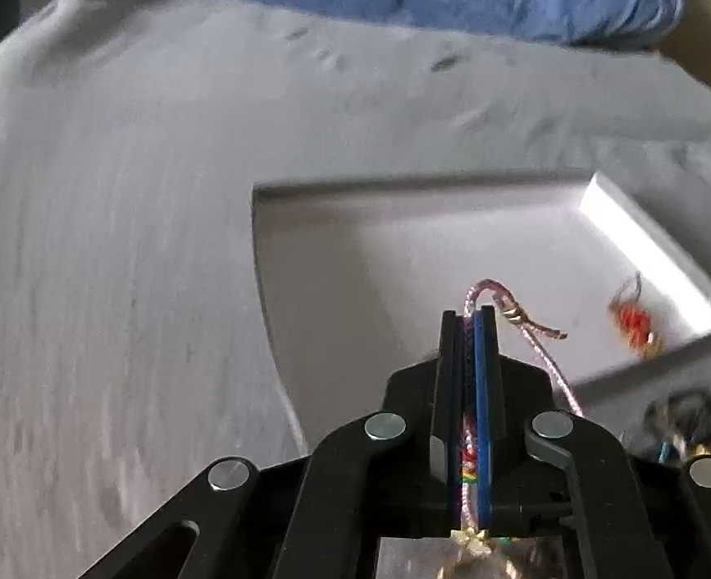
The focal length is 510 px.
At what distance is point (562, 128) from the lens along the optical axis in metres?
0.55

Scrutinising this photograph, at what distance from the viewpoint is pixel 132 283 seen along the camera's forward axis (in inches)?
12.00

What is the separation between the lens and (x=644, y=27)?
0.85 meters

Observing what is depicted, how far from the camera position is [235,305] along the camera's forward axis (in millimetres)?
304

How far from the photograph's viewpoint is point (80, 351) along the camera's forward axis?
262 mm

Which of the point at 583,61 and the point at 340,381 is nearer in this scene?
the point at 340,381

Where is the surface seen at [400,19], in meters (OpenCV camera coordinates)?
(0.071, -0.520, 0.881)

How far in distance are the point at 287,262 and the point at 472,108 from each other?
0.35 m

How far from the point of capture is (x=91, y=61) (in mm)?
532

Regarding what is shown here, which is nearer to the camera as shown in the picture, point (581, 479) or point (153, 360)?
point (581, 479)

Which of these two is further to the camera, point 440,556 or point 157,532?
point 440,556

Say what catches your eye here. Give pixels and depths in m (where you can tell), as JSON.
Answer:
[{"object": "grey tray", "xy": [668, 252], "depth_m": 0.332}, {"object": "pink cord bracelet", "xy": [558, 375]}]

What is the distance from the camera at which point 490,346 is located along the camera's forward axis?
104 millimetres

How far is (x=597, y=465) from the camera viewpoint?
2.68 inches

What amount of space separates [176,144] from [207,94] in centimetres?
11.6

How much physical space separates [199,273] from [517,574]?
250 mm

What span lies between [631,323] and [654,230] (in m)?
0.10

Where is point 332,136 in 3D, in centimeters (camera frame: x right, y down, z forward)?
(-2.5, -14.4, 47.1)
